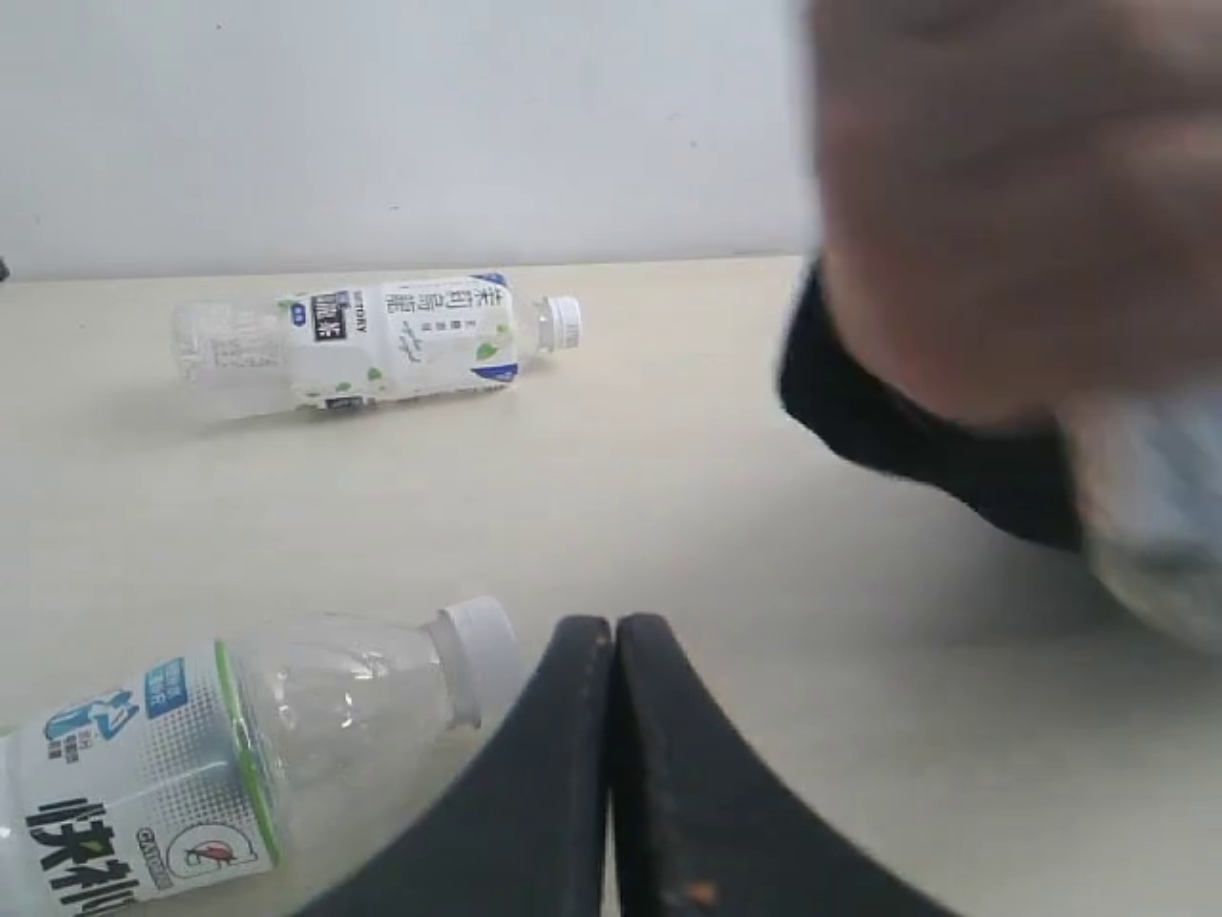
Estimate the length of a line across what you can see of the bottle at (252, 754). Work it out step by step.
True size ~ 6.2 cm
Edge pixels: (225, 643), (278, 862)
Size in pixels = sqrt((278 - 225)**2 + (862 - 643)**2) = 225 px
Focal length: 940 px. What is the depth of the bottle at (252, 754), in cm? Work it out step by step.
Distance = focal length * true size / size in pixels = 940 * 6.2 / 225 = 25.9 cm
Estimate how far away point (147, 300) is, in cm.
65.1
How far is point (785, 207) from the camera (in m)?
0.68
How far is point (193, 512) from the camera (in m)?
0.45
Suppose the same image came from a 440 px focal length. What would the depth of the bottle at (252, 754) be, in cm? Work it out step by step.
Distance = focal length * true size / size in pixels = 440 * 6.2 / 225 = 12.1 cm
